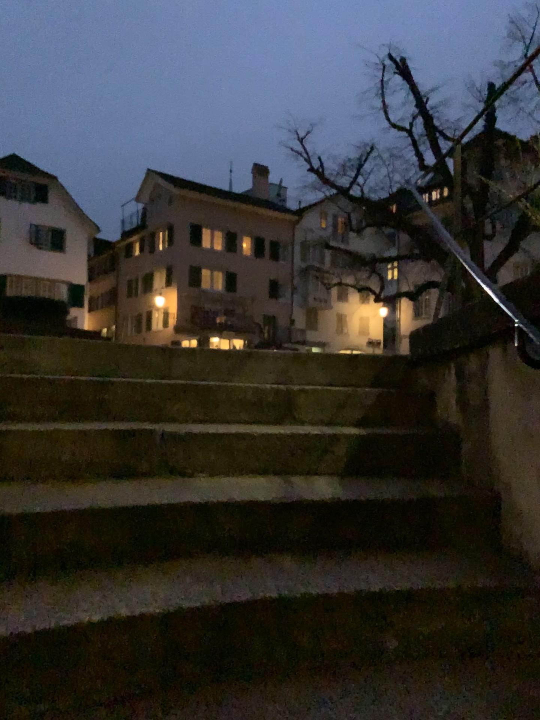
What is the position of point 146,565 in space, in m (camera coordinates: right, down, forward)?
(-0.33, 0.58, 1.64)

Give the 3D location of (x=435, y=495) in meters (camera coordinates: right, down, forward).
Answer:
(0.55, 0.47, 1.97)

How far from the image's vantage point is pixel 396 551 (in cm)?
183

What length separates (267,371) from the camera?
276cm

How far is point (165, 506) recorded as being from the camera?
1663 mm

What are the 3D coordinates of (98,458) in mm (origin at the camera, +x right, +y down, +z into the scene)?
(-528, 330, 1870)

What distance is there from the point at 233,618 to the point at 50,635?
0.40 metres

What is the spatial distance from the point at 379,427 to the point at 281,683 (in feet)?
3.97

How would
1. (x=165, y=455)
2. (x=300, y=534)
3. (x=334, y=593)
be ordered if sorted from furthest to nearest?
(x=165, y=455), (x=300, y=534), (x=334, y=593)

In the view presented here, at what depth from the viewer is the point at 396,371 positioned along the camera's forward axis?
2859 millimetres

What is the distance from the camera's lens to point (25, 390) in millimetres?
2068

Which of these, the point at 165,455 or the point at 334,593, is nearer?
the point at 334,593

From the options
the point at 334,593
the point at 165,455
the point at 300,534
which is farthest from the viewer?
the point at 165,455

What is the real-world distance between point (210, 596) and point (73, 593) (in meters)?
0.32

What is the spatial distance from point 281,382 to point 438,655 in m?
1.39

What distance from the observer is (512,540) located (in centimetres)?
182

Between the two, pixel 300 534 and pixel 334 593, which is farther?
pixel 300 534

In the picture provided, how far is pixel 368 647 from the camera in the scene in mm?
1473

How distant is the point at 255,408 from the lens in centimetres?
243

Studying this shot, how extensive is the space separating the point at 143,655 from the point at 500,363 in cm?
134

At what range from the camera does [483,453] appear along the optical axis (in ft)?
6.67

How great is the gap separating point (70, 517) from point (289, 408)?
44.3 inches
